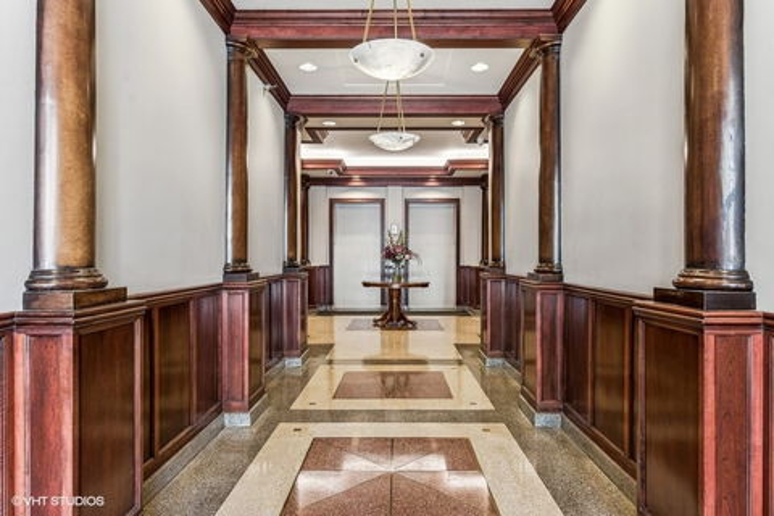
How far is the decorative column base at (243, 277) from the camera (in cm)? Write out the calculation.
Edges: (223, 277), (259, 277)
Physical span ≈ 27.4 cm
Span in the image = 259 - 223 = 36 px
Focal length ≈ 470 px
Depth = focal length × physical span / span in the image = 470 × 27.4 / 36 = 357.7 cm
